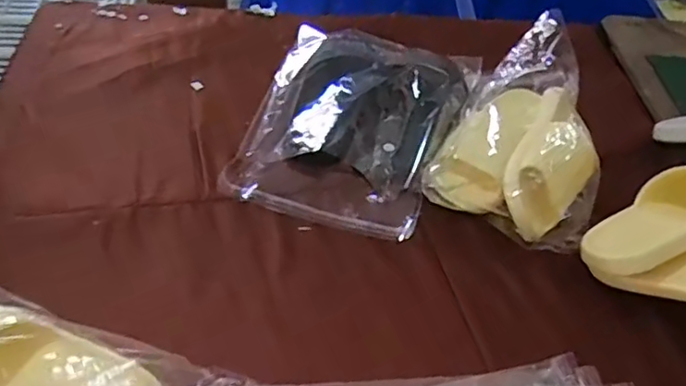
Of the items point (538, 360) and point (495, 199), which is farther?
point (495, 199)

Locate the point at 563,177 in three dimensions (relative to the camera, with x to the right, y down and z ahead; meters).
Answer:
(0.255, -0.018, 0.695)

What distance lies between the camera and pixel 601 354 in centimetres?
63.9

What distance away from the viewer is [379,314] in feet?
2.075

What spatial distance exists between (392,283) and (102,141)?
42.7 centimetres

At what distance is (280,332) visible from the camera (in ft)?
1.996

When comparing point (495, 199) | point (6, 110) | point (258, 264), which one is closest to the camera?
point (258, 264)

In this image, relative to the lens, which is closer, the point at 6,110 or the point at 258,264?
the point at 258,264

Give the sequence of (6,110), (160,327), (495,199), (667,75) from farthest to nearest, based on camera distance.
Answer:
1. (667,75)
2. (6,110)
3. (495,199)
4. (160,327)

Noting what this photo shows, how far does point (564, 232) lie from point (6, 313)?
587 millimetres

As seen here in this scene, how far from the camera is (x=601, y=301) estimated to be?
0.674m

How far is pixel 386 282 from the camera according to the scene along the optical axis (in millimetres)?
655

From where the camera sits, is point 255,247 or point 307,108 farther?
point 307,108

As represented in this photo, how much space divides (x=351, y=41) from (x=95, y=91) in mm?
376

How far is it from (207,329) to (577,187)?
17.64 inches

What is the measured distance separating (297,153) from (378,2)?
1089 millimetres

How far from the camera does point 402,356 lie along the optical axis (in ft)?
1.995

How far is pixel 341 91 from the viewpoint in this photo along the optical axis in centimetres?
79.2

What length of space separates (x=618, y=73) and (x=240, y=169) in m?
0.662

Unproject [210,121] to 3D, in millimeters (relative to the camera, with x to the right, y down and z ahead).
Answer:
(-182, -98, 823)

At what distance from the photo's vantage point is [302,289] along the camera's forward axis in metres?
0.641

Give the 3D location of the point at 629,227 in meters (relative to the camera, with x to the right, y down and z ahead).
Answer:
(0.318, 0.039, 0.669)

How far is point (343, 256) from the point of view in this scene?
2.198 feet
